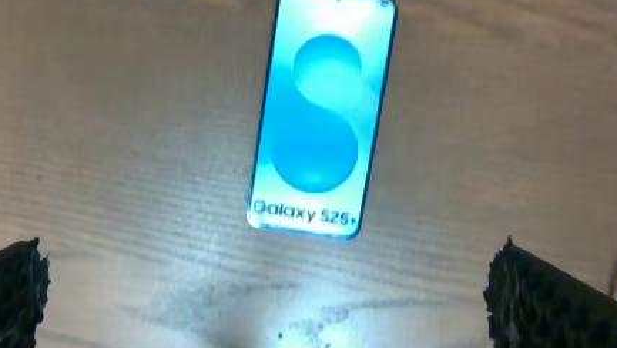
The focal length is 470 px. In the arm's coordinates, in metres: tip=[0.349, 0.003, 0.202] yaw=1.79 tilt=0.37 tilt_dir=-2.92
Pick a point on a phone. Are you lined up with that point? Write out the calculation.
Phone: at (322, 111)
Going straight down, the gripper lands at: (268, 131)
Gap right in the image ~ 0.034 m
Gap up in the image ~ 0.013 m
Image right, in the arm's axes = (cos(yaw), sin(yaw)) = (cos(1.79), sin(1.79)) = (-0.217, 0.976)
Image up, in the arm's axes = (-sin(yaw), cos(yaw)) = (-0.976, -0.217)
Move = gap right * image right + gap up * image up = 0.034 * (-0.217, 0.976) + 0.013 * (-0.976, -0.217) = (-0.020, 0.030) m
New position = tip + move = (0.349, 0.003) + (-0.020, 0.030) = (0.329, 0.033) m
Length of the move = sqrt((-0.020)**2 + 0.030**2) = 0.036 m
Lined up (within 0.02 m)? 0.036 >= 0.02, so no
